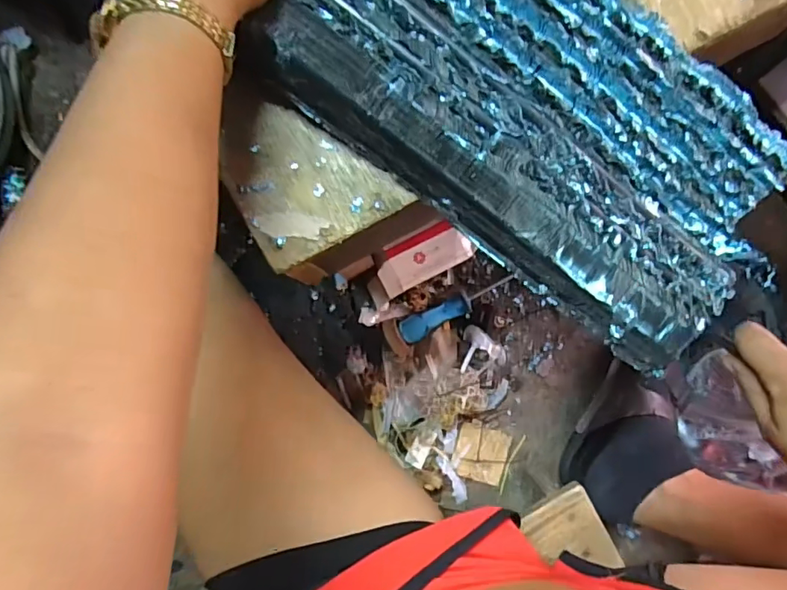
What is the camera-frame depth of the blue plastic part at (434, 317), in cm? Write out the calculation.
Edge pixels: (400, 336), (469, 302)
Actual size across the line of sight ≈ 9.4 cm
Apparent size = √((469 − 400)² + (336 − 302)²) = 77 px
Focal length ≈ 530 px
Distance = focal length × actual size / apparent size = 530 × 9.4 / 77 = 64.7 cm
